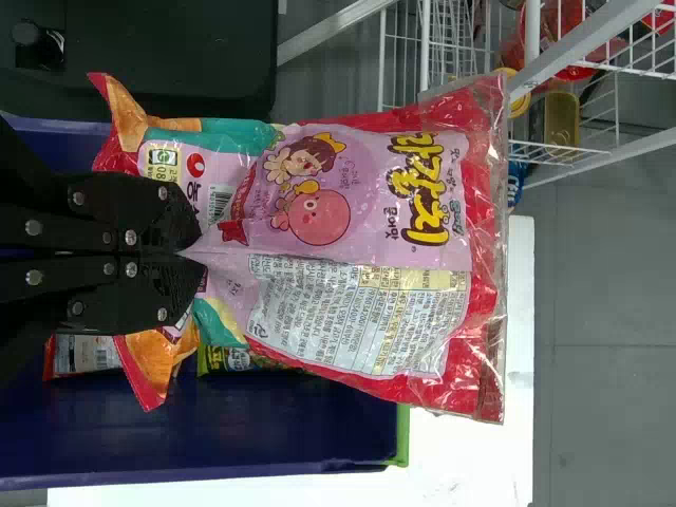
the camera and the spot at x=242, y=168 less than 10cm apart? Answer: no
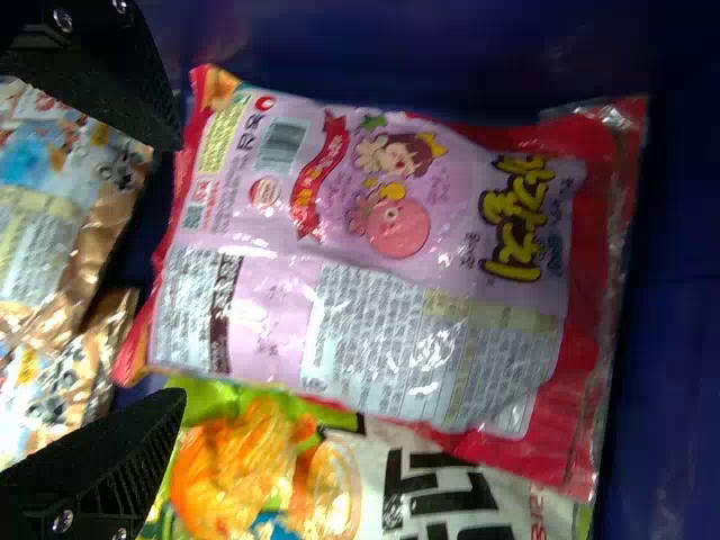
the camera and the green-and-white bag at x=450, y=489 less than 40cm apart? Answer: yes
